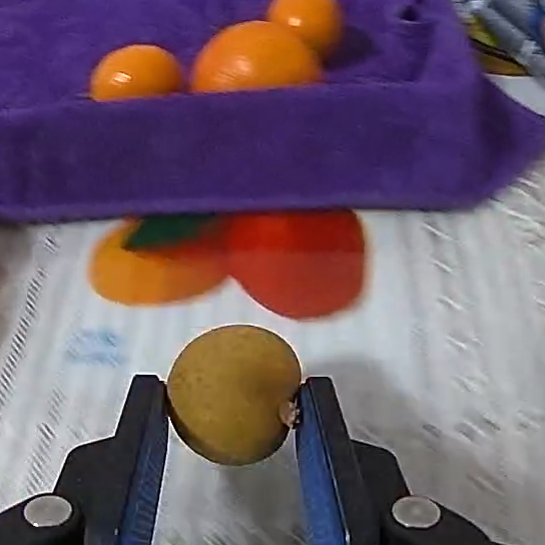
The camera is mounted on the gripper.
camera depth of the small tan fruit at pixel (x=232, y=382) (centimeters): 11.2
the small tan fruit at pixel (x=232, y=382) est. width (centimeters): 2.4
